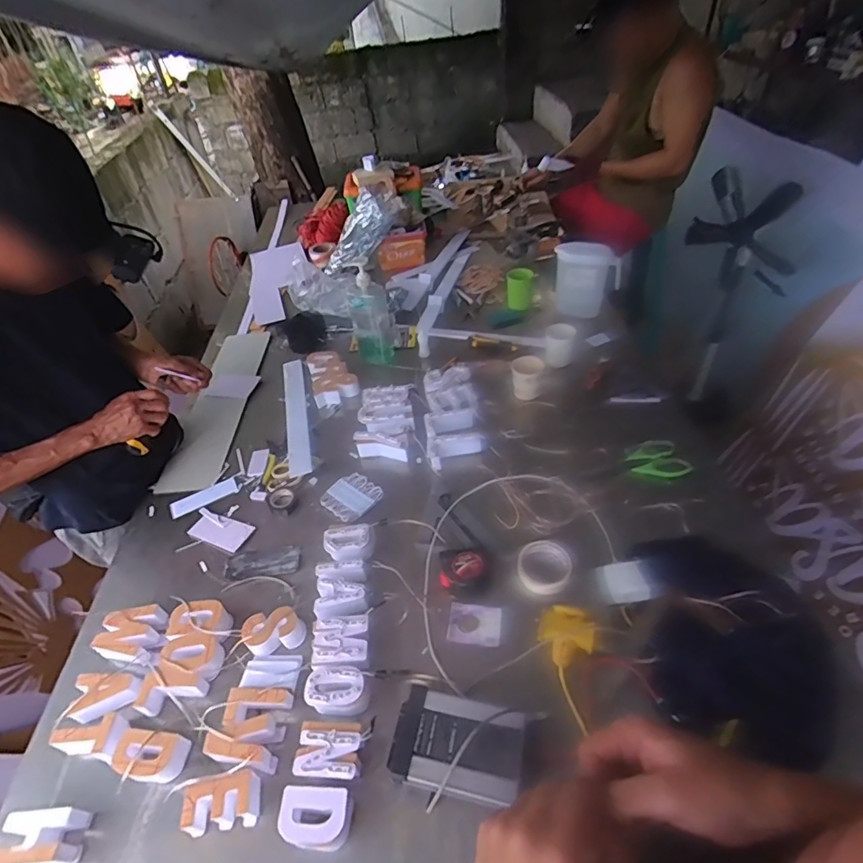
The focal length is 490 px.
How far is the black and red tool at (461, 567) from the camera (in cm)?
84.3
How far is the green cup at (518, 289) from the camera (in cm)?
140.8
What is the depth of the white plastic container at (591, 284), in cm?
133.7
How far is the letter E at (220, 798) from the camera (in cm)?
63.8
